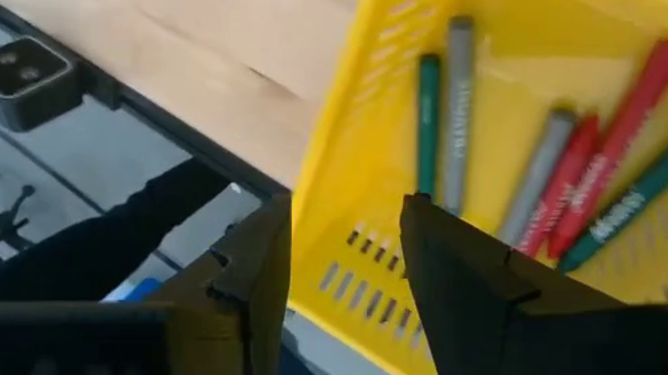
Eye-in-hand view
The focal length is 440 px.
Q: Suppose a robot must pull the grey crayon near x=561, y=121, not push it, so it ends up further off-centre in the image. Which side of the grey crayon should the gripper hold, left or right?
A: Right.
Q: Cutting the print down the middle and keeping only the left piece, would you still have most of the grey crayon?
A: No.
